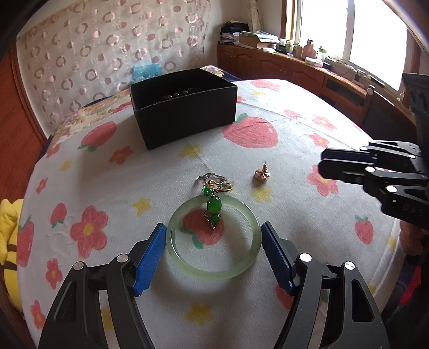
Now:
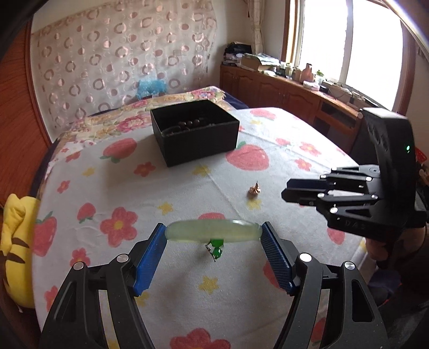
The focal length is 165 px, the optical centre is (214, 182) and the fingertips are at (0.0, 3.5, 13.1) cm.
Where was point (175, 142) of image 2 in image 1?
[154, 115]
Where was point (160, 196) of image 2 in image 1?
[136, 188]
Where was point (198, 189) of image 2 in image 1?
[184, 176]
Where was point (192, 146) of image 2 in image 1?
[176, 119]
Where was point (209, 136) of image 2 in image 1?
[198, 105]
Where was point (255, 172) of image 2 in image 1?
[261, 150]
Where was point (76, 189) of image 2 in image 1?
[51, 188]
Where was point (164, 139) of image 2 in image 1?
[139, 113]
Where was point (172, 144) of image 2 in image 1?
[151, 117]
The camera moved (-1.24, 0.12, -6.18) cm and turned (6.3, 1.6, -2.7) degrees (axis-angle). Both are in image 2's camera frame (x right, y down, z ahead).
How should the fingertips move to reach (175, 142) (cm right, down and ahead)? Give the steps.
Same point in image 1: (154, 115)
Lens distortion: too large to triangulate
Depth by eye ≈ 22.8 cm
Right of the camera ≈ -5.6 cm
Down from the camera ≈ -5.8 cm
Offset = (right, down, depth) - fingertips = (-5.6, -5.8, 22.8) - (0.0, 3.5, 13.1) = (-5.6, -9.3, 9.7) cm
Between the fingers? no
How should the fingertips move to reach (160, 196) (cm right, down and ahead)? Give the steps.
Same point in image 1: (136, 188)
Lens distortion: too large to triangulate
Depth by eye ≈ 21.5 cm
Right of the camera ≈ -7.3 cm
Down from the camera ≈ 1.8 cm
Offset = (right, down, depth) - fingertips = (-7.3, 1.8, 21.5) - (0.0, 3.5, 13.1) = (-7.3, -1.7, 8.4) cm
Between the fingers? no
